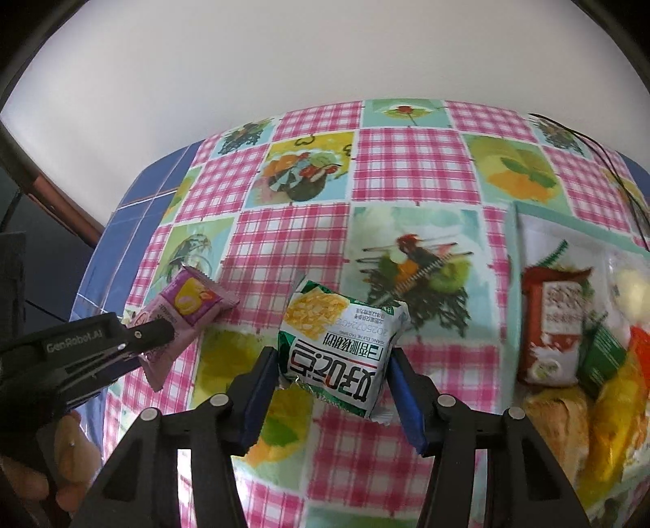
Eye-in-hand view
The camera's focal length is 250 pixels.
Measure the straight-line distance from the surface at x=527, y=349 to the surface at x=267, y=290. A rough figure will do. Tell me briefly.
Answer:
Somewhere around 201 mm.
So how far away from us is the surface at x=527, y=349 in this picture? A rough figure will do. Answer in a sentence.
Answer:
It's about 112 mm away.
Estimate depth: the surface at x=267, y=290. A rough figure will do. Tell me briefly.
Answer:
209 mm.
Distance of the surface at x=166, y=356 from the lens? A rough figure will do. Tell me briefly.
Answer:
Estimated at 156 mm.
Report the point-to-point distance between the surface at x=318, y=223 and the surface at x=166, y=356. A rough figure will do. Answer in a sentence.
Answer:
My estimate is 173 mm.
Are the camera and the surface at x=318, y=223 less than 330 mm apart?
Answer:
yep
Taking depth into account, what's the distance between the surface at x=256, y=107 and the surface at x=382, y=162? A rough figure will do. Tell me briefly.
Answer:
Approximately 271 mm.
